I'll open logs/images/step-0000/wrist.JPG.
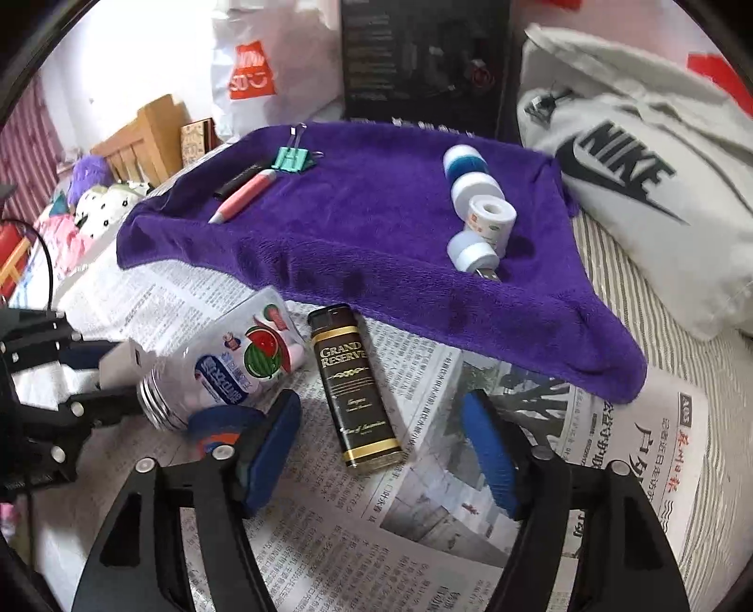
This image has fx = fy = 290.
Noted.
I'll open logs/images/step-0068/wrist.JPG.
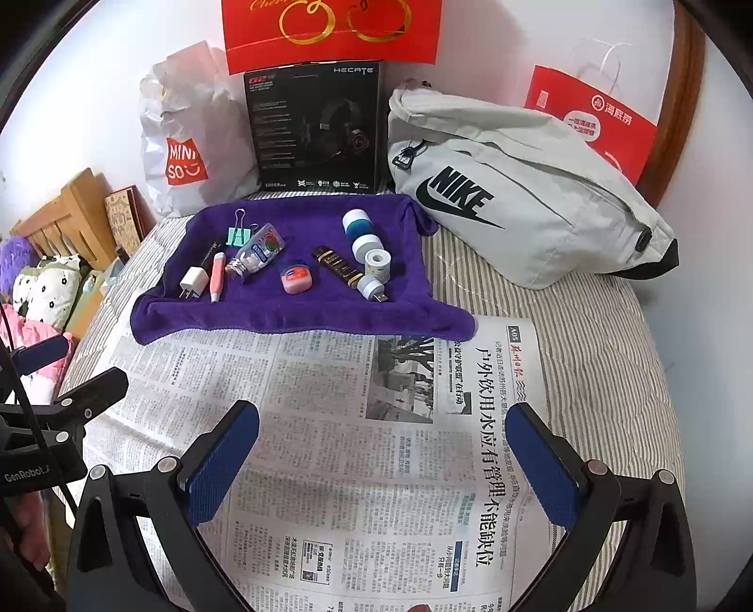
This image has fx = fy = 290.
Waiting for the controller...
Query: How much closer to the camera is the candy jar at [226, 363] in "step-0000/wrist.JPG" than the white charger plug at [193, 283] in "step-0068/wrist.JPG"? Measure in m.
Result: 0.194 m
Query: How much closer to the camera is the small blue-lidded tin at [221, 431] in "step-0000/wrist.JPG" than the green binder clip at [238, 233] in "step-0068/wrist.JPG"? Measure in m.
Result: 0.270 m
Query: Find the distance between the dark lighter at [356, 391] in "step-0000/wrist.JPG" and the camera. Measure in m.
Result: 0.115 m
